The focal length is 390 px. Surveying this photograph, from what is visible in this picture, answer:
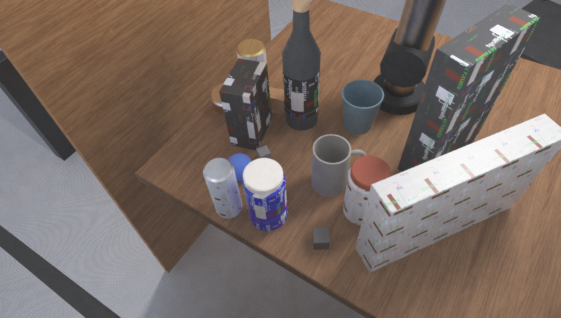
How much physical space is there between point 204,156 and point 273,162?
0.250 metres

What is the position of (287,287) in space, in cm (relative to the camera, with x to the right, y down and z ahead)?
(2.7, 49.2, 150.5)

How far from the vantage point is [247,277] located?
5.038 ft

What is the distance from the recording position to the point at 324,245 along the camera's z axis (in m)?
0.706

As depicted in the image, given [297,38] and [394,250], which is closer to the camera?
[394,250]

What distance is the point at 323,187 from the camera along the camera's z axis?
76.4cm

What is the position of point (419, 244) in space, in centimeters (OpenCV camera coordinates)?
(24.1, 14.9, 68.5)

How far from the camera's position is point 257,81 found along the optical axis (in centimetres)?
76.1

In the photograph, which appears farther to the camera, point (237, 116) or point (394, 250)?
point (237, 116)

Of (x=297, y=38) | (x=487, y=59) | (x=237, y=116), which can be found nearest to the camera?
(x=487, y=59)

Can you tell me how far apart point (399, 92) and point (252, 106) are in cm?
34.7

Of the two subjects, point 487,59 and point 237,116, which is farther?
point 237,116

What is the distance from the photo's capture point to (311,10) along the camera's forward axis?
3.871ft

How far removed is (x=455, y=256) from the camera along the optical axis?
2.296ft

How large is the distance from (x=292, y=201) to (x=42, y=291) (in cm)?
129.5

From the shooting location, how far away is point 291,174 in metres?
0.823

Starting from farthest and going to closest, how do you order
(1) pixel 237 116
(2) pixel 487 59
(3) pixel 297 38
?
(1) pixel 237 116 → (3) pixel 297 38 → (2) pixel 487 59

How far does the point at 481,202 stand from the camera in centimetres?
65.1

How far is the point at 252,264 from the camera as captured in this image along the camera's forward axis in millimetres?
1569

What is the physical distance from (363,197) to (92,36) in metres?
0.658

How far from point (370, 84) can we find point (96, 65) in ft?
1.998

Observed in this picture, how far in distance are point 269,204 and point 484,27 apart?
43.7cm

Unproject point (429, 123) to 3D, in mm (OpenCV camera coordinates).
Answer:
(254, -61, 673)
